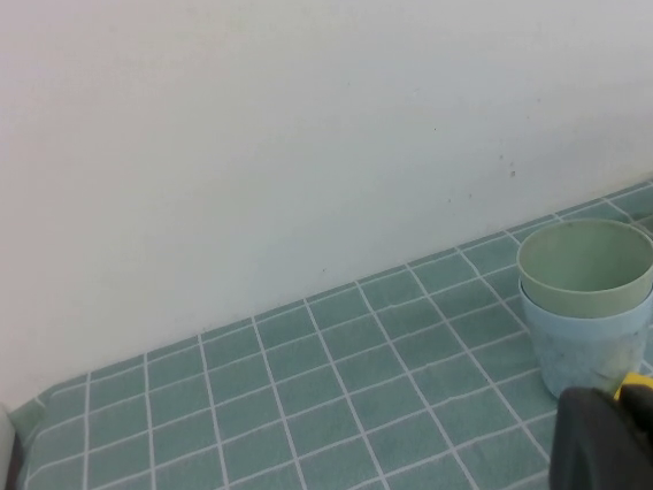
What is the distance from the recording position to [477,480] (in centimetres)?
42.2

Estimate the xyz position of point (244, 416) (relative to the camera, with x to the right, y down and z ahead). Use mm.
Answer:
(-61, 128, 518)

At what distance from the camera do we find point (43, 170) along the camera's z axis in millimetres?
521

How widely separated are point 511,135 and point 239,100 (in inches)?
9.44

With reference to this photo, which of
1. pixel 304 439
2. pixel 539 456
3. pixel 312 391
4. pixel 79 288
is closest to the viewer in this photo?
pixel 539 456

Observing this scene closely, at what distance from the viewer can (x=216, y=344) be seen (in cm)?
60.5

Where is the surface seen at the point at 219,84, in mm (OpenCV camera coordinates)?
(-79, -119, 524)

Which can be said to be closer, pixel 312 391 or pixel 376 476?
pixel 376 476

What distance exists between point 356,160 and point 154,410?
258 mm

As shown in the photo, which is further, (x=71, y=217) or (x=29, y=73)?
(x=71, y=217)

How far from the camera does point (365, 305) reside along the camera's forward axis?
1.977 ft

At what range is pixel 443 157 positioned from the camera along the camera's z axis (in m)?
0.604

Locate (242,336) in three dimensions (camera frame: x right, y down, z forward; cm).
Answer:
(-7.3, 7.9, 60.6)

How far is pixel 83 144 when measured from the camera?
0.520 metres

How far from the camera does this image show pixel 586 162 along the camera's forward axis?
646 mm

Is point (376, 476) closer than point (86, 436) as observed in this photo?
Yes

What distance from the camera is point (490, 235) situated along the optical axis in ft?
2.141

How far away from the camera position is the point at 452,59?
56.2 cm

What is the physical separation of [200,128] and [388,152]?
156 mm

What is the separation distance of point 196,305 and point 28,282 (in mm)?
133

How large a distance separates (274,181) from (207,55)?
11.3cm

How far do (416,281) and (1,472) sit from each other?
369 mm

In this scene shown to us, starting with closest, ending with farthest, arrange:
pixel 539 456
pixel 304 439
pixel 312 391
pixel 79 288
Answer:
pixel 539 456
pixel 304 439
pixel 312 391
pixel 79 288
